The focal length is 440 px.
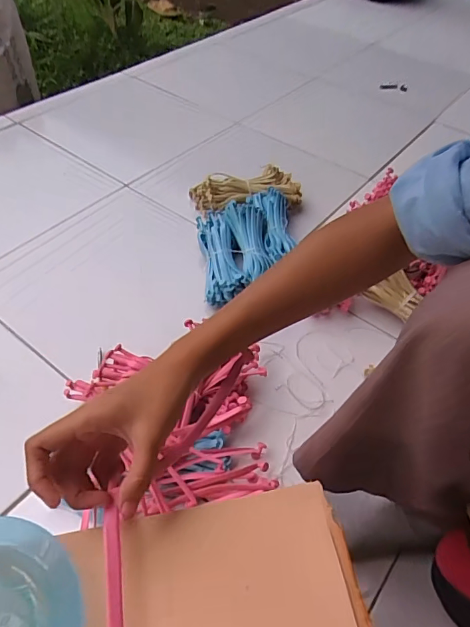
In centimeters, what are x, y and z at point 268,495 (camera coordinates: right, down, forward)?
(2.5, 13.5, 32.6)

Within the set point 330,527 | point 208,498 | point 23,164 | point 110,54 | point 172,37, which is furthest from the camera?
point 172,37

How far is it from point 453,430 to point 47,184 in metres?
0.977

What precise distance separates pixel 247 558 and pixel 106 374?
0.366 metres

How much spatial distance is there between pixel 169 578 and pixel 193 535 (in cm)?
3.0

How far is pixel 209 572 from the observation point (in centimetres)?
29.7

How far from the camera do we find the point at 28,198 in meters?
1.026

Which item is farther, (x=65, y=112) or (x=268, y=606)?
(x=65, y=112)

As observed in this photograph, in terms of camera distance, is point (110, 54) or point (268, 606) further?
point (110, 54)

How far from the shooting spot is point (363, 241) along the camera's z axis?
0.342 meters

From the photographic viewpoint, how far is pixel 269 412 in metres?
0.635

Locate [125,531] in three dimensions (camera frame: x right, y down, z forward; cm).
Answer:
(-7.5, 15.0, 30.3)

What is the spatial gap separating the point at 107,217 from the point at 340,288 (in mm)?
682

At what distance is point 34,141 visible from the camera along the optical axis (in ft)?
3.317

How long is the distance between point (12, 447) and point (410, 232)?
2.690 ft

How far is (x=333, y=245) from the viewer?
34.2 centimetres

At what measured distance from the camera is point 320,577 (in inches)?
11.65

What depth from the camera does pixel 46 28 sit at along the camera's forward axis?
159.7 centimetres

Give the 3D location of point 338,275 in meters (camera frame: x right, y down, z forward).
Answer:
(0.081, -0.030, 0.348)

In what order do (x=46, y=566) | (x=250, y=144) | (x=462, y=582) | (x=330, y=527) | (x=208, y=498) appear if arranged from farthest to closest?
(x=250, y=144)
(x=208, y=498)
(x=462, y=582)
(x=330, y=527)
(x=46, y=566)

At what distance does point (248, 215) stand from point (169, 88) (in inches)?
27.15

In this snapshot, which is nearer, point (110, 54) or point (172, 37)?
point (110, 54)

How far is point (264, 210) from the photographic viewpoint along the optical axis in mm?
836
